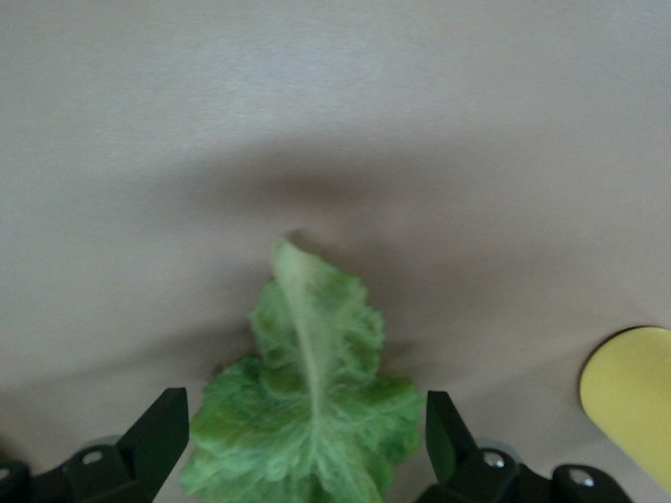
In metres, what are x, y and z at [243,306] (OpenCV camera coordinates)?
(-0.045, 0.025, 0.192)

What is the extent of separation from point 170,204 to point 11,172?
0.065 m

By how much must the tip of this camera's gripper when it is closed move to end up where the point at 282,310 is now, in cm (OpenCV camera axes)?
(-1.4, -3.4, 1.8)

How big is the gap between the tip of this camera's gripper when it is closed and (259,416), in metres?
0.044

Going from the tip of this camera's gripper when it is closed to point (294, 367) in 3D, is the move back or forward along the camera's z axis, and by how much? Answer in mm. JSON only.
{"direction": "forward", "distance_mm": 26}

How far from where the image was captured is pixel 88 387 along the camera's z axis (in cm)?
19.6

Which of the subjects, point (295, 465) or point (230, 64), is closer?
point (230, 64)

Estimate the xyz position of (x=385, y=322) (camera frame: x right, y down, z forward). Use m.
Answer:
(0.023, 0.034, 0.201)

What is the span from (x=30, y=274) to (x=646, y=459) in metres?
0.284

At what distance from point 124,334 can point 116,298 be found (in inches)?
0.73

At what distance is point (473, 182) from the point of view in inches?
7.28

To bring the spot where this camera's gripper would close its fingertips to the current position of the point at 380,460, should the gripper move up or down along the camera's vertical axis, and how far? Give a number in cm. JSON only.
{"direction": "down", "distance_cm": 4.9}

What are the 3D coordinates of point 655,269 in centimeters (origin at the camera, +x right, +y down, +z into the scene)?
(16.2, 0.8, 20.4)

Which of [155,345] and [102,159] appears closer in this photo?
[102,159]

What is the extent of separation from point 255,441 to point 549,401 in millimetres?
158

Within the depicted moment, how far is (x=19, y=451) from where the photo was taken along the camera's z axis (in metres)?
0.202

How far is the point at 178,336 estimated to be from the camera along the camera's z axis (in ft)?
0.635

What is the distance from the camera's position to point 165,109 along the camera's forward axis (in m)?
0.166

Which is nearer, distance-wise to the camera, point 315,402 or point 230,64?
point 230,64

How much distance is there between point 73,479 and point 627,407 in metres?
0.218

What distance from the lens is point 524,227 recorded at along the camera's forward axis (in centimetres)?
19.3

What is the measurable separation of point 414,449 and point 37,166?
226 mm

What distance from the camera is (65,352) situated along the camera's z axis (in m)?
0.190

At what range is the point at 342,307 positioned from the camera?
0.180m

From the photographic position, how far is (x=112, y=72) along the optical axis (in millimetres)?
161
